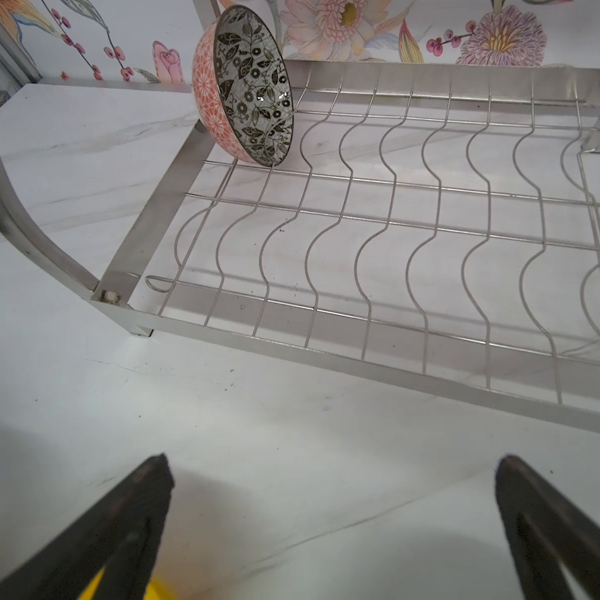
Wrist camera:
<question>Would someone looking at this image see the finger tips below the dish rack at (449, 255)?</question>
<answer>Yes.</answer>
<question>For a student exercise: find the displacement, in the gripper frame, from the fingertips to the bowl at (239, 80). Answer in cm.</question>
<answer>9.0 centimetres to the left, 11.1 centimetres up, 30.8 centimetres forward.</answer>
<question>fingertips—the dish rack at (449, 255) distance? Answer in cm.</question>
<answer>21.9 centimetres.</answer>
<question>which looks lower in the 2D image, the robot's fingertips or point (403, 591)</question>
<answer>Point (403, 591).</answer>
